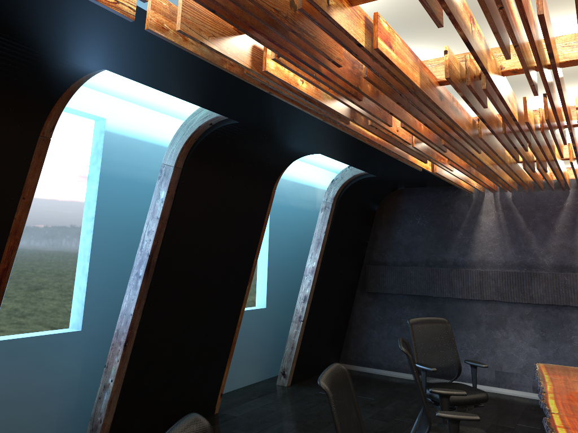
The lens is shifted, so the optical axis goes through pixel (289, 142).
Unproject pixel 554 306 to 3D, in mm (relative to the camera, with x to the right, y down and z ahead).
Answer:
(3783, 2345, 7067)

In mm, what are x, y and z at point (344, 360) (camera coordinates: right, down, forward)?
(947, 3759, 8518)

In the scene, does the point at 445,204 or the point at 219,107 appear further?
the point at 445,204

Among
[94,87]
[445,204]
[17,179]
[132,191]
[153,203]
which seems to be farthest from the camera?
[445,204]

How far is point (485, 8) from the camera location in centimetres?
212

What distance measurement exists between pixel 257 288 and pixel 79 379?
335 cm

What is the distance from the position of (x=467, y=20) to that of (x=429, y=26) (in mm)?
1294

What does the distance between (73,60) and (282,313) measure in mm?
6100

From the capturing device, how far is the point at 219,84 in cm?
353

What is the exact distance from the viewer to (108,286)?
17.5ft

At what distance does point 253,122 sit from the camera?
177 inches

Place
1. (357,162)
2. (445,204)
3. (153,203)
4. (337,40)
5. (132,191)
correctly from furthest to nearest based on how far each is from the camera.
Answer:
(445,204) → (357,162) → (132,191) → (153,203) → (337,40)

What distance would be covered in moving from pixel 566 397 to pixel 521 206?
3961mm

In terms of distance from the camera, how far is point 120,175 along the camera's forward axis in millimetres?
5606

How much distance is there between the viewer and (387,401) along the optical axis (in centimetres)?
662

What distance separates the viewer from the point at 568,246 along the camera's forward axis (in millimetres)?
7119

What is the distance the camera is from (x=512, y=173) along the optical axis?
6.27 metres

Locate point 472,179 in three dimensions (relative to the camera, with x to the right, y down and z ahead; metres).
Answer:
(2.43, 0.49, 6.56)

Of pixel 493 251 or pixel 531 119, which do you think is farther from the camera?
pixel 493 251

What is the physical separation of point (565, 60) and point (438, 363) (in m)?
3.67

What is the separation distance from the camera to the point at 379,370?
816cm

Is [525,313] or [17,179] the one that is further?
[525,313]

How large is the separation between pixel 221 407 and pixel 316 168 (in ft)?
15.3
